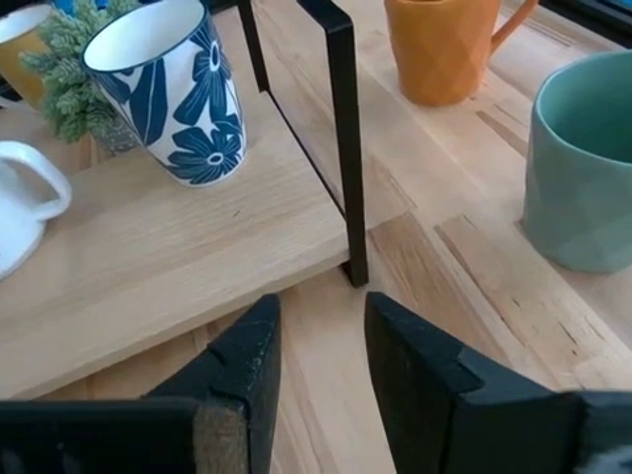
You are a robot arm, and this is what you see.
| pixel (86,279)-pixel (439,175) closer to camera | Pixel (86,279) |
| depth to pixel (371,44) | 471 millimetres |
| range pixel (507,153) to pixel (507,342) | 156 millimetres |
| camera depth of pixel (507,153) | 339 millimetres |
| estimated depth of pixel (7,207) | 284 millimetres |
| which nearer pixel (507,342) or pixel (217,153) | Pixel (507,342) |
| true distance pixel (439,175) to pixel (217,153) | 170 millimetres |
| real distance pixel (86,279) to pixel (7,207) | 77 millimetres |
